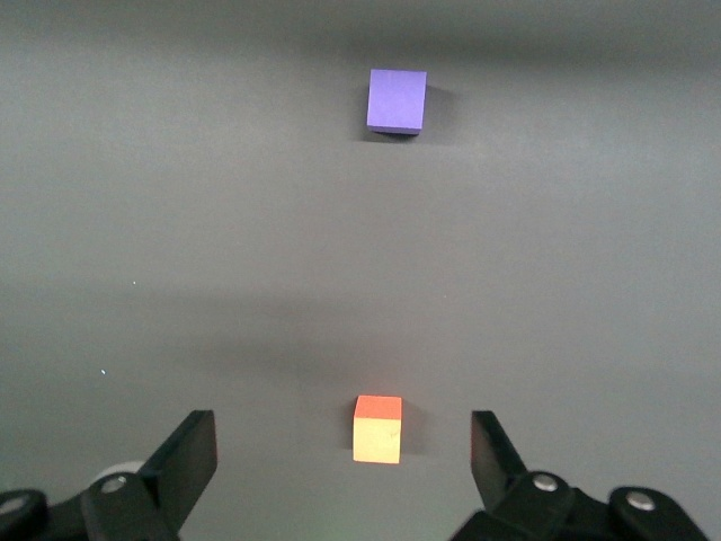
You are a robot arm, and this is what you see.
The spot at pixel (457, 91) is how far from the camera? (in centimetres) Reply in plain English.
The spot at pixel (457, 91) appears at a camera distance of 51.8 centimetres.
What distance is the spot at pixel (136, 429) from the camera at? (in centimetres) Reply in plain English.
Measured from the camera, the spot at pixel (136, 429) is 65.1 centimetres away.
Say the depth of the spot at pixel (562, 294). (in centimetres) Reply in plain English.
The spot at pixel (562, 294) sits 55.3 centimetres from the camera.
Taking depth into account, what's the distance between the spot at pixel (564, 242) and the spot at pixel (592, 71)? (in centimetres) Reply in plain English.
The real-world distance between the spot at pixel (564, 242) and the spot at pixel (592, 71) is approximately 20.1 centimetres.
Give me the depth of the spot at pixel (564, 242). (in centimetres) Reply in plain English.
Measured from the camera, the spot at pixel (564, 242) is 54.1 centimetres away.
Measure the spot at pixel (386, 58) to the spot at pixel (425, 289), straight line. (in centimetres) Reply in plain English.
The Euclidean distance from the spot at pixel (386, 58) to the spot at pixel (425, 289) measures 28.7 centimetres.
What's the camera depth reading for the spot at pixel (425, 289)? (in centimetres) Reply in plain English.
The spot at pixel (425, 289) lies at roughly 56.8 centimetres from the camera.
what is distance between the spot at pixel (457, 91) and the spot at pixel (136, 429)
(in centimetres) Reply in plain English.
The spot at pixel (457, 91) and the spot at pixel (136, 429) sit about 65.5 centimetres from each other.
